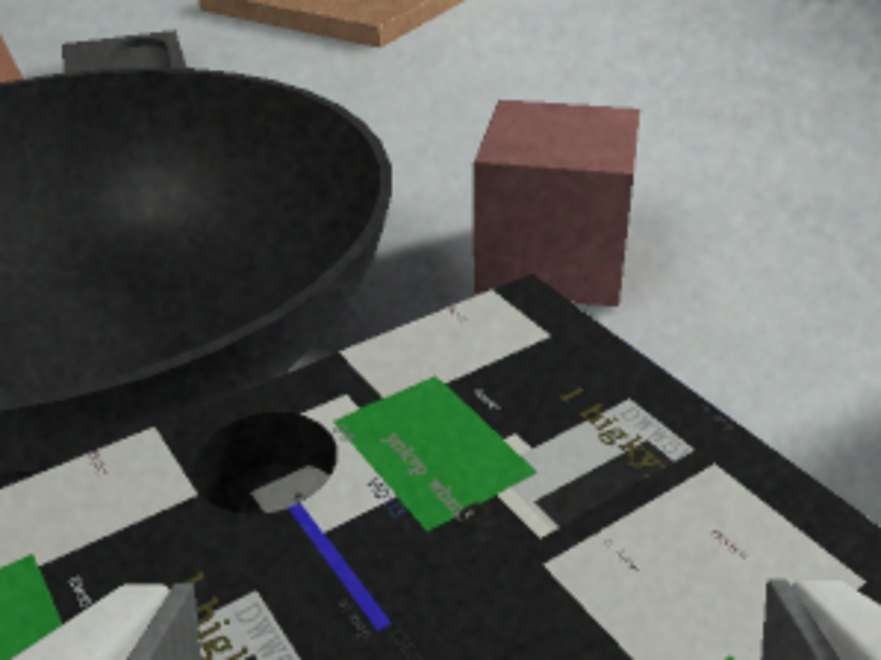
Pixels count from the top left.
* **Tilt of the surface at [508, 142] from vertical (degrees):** 90
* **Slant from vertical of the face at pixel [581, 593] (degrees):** 90
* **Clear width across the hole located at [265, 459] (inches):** 1
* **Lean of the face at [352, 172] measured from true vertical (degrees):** 22
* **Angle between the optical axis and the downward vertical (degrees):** 53
